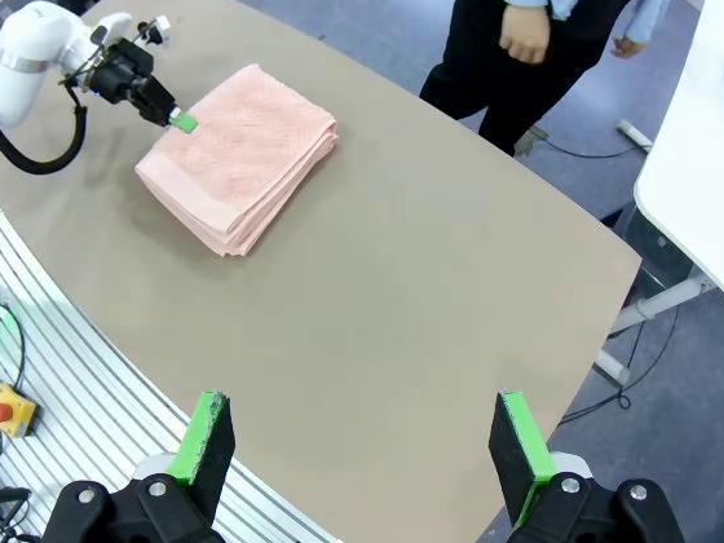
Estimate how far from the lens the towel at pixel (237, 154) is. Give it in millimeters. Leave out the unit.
630

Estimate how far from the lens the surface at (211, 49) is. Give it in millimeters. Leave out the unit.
757

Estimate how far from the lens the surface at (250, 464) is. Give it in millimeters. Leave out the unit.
557

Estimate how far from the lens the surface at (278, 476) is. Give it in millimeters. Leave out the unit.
553

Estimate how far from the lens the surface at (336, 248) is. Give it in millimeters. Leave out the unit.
646

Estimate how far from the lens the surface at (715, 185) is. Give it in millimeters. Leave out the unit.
727

